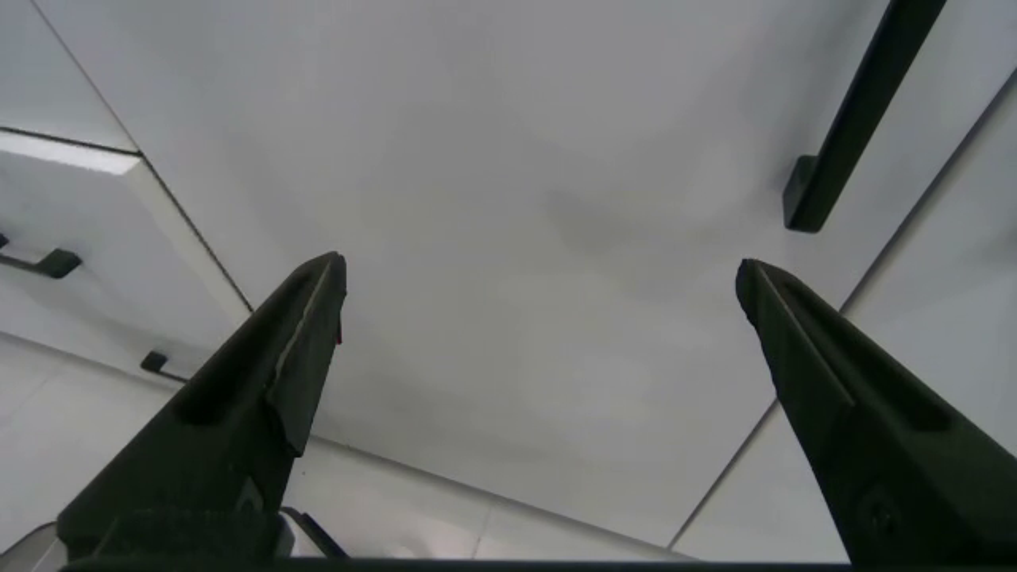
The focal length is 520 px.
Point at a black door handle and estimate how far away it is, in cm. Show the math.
Position in the image: (860, 110)
Endpoints: (842, 101), (879, 121)
Apparent size = √((879 − 842)² + (121 − 101)²) = 42 px
Actual size ≈ 1.3 cm
Depth = focal length × actual size / apparent size = 520 × 1.3 / 42 = 16.1 cm
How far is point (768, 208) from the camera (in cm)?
21.7
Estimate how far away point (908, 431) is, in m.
0.075
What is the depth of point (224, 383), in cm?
8.2
